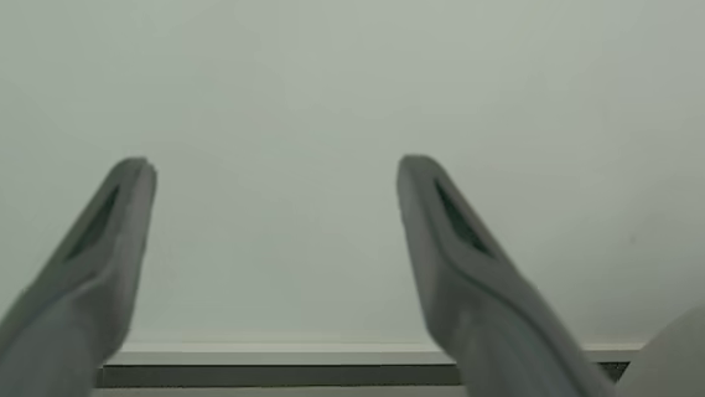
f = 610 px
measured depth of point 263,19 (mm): 592
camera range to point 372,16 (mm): 624
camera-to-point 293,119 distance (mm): 658
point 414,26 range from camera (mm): 644
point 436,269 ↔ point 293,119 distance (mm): 581
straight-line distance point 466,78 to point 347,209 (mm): 203
